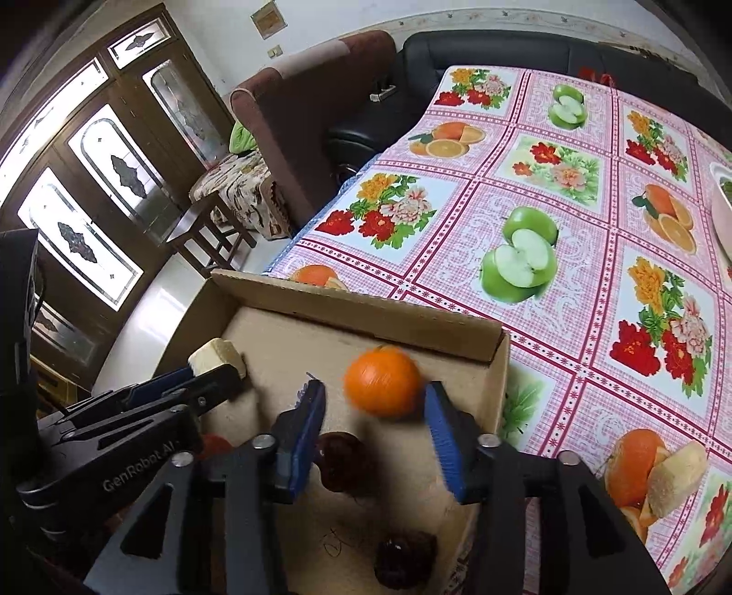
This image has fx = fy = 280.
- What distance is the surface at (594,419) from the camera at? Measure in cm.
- 10.7 cm
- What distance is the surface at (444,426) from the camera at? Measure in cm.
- 8.8 cm
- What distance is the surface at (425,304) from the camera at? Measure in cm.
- 17.3 cm
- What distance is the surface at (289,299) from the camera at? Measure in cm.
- 16.6 cm
